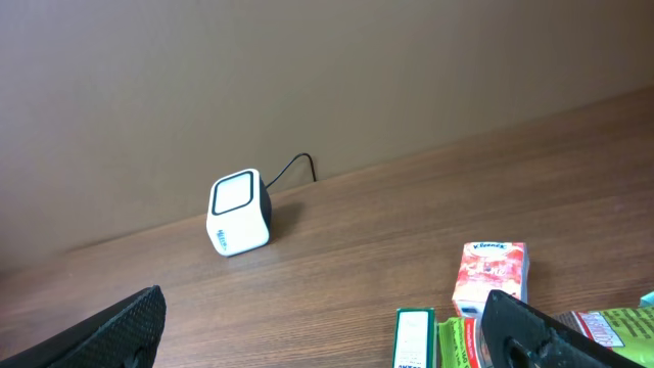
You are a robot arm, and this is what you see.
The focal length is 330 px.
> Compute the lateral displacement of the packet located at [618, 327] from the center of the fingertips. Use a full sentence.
To line the gripper up with the packet located at [618, 327], it needs to move 178 mm right.
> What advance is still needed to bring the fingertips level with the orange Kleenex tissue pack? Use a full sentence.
The axial distance from the jaws to the orange Kleenex tissue pack is 153 mm.
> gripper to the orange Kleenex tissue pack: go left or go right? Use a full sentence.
To center on the orange Kleenex tissue pack, the arm must translate right.
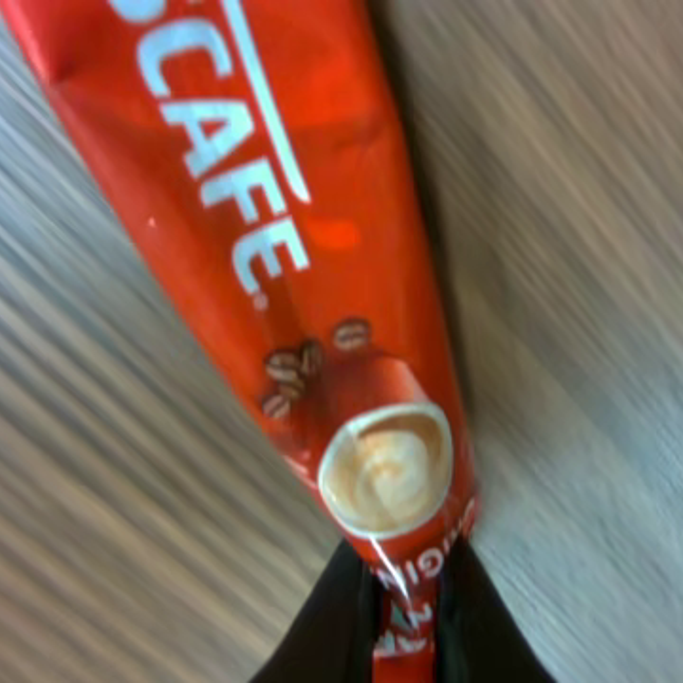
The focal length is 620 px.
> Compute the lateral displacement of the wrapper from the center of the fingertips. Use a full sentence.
To line the gripper up with the wrapper, it needs to move 19 mm left.
